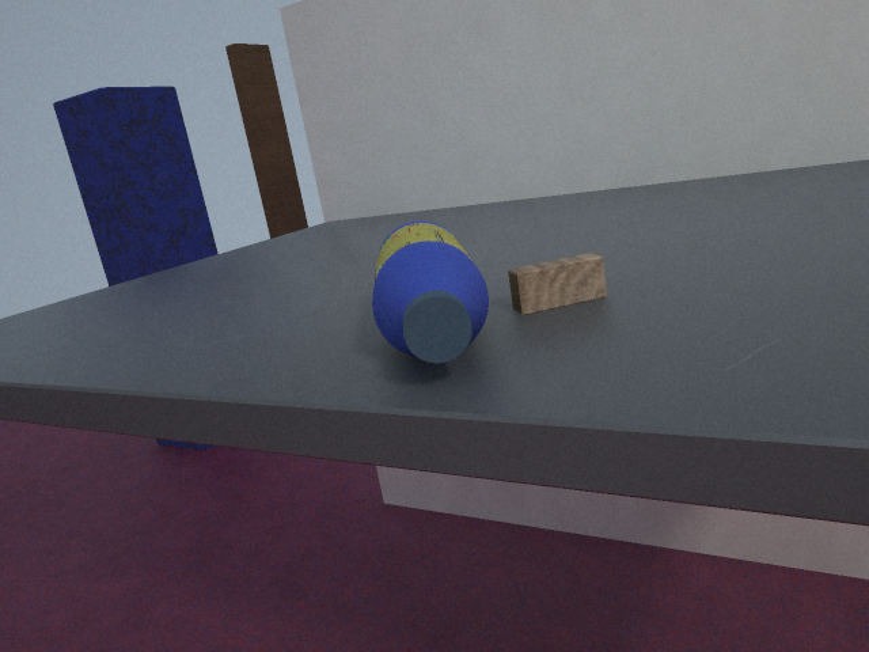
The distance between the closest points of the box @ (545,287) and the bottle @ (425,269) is 22 mm.
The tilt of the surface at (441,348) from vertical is 0 deg.
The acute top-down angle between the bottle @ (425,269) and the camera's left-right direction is 86 deg.
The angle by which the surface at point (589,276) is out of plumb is 0 deg.
